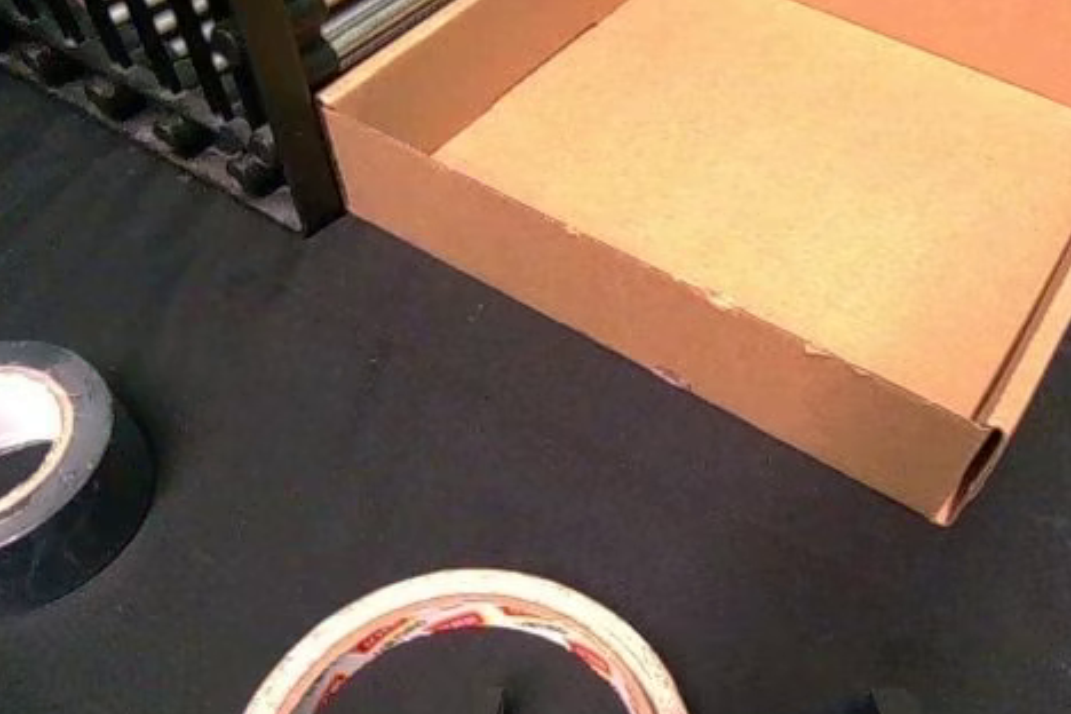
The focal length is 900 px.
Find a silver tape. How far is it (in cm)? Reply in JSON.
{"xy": [62, 538], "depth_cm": 19.0}
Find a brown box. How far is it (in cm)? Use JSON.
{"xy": [607, 321], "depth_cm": 24.1}
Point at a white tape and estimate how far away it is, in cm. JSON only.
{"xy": [449, 605], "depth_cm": 20.1}
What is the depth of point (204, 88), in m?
0.26
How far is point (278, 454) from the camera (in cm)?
22.5
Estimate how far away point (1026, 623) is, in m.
0.21
